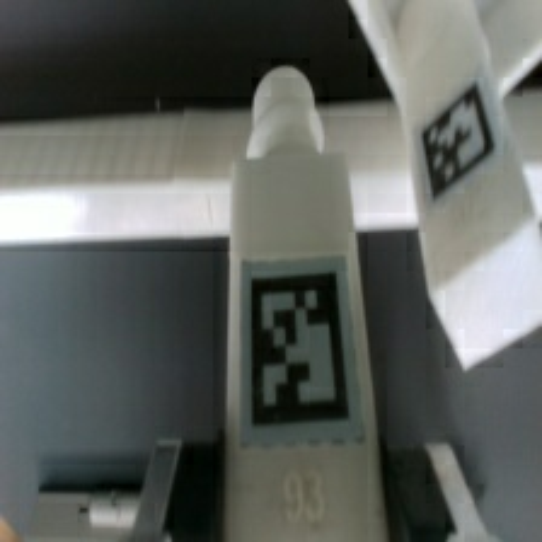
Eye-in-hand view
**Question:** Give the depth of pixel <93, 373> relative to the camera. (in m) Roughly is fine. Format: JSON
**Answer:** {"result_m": 0.32}

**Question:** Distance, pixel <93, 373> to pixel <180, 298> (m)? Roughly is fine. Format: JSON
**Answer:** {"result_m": 0.11}

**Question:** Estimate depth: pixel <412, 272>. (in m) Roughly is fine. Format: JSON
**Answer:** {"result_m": 0.25}

